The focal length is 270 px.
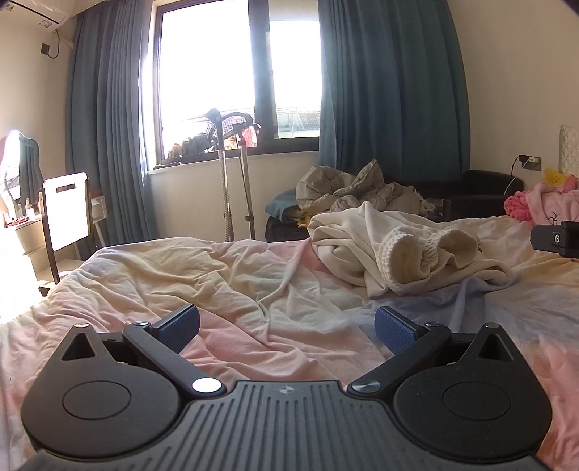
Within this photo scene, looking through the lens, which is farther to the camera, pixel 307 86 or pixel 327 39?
pixel 307 86

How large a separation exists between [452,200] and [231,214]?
1.20 meters

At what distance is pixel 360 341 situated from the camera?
0.31m

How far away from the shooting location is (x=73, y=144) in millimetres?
1443

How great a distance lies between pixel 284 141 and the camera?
177.7 centimetres

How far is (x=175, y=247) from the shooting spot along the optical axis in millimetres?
551

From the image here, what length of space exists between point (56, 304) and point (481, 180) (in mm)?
2215

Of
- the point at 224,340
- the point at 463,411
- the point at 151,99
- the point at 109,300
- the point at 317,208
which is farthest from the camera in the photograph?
the point at 151,99

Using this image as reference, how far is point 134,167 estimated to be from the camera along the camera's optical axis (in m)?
1.55

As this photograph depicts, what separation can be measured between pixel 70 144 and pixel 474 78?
3094 mm

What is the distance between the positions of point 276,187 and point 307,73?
88.8cm

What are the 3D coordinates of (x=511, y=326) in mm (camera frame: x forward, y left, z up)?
(267, -313, -117)

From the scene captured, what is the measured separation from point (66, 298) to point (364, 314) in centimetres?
49.9

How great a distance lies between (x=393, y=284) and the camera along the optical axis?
0.37 metres

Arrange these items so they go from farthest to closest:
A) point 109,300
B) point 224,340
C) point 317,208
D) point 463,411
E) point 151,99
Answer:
point 151,99 → point 317,208 → point 109,300 → point 224,340 → point 463,411

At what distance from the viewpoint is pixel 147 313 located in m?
0.37

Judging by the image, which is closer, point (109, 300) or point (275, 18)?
point (109, 300)

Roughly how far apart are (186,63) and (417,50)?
1.73 metres

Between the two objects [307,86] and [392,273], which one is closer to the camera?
[392,273]

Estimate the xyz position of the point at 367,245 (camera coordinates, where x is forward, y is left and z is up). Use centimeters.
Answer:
(46.4, -14.1, -0.5)

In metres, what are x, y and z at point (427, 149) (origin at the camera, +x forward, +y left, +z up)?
(1.710, -1.028, 0.678)

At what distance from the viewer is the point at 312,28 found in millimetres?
1560

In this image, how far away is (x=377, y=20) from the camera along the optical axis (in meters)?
1.38
